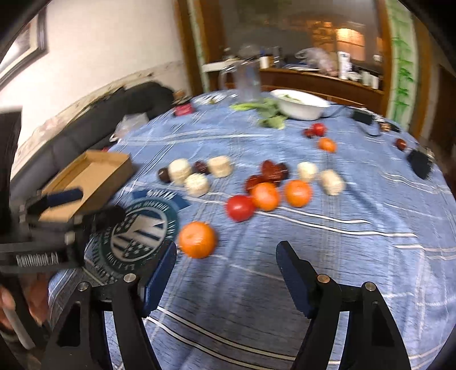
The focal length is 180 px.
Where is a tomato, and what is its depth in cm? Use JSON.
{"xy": [239, 207], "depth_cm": 18.3}
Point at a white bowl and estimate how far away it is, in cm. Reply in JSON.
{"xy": [307, 108], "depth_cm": 33.3}
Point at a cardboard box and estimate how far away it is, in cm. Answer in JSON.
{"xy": [100, 172], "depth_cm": 31.2}
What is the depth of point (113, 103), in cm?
91.8
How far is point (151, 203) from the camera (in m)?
0.237
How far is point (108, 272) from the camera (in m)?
0.161
